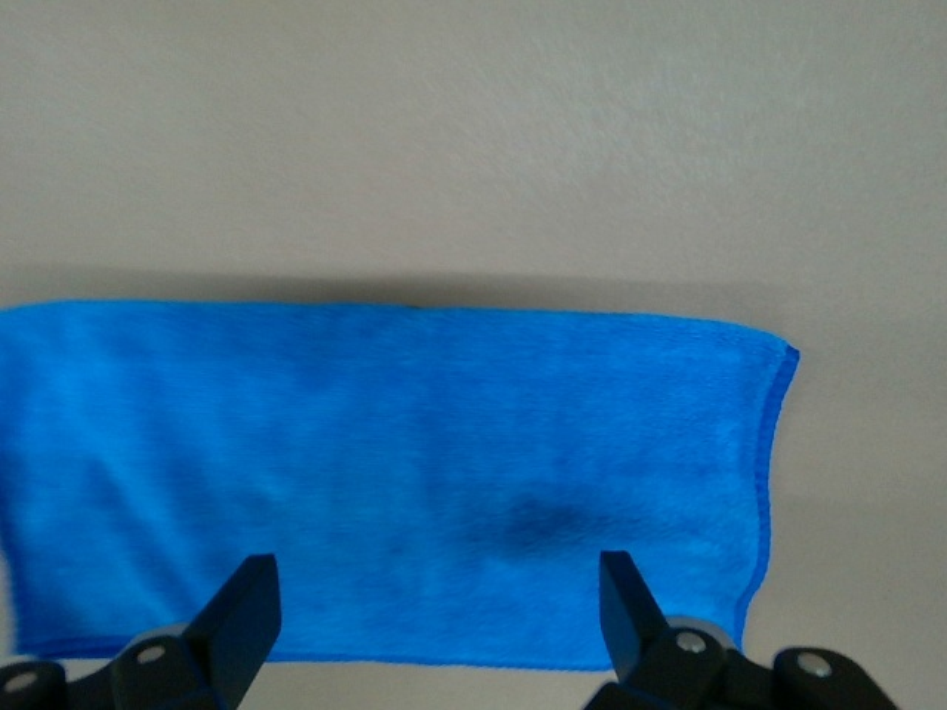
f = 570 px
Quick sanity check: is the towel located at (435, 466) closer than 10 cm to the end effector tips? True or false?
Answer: True
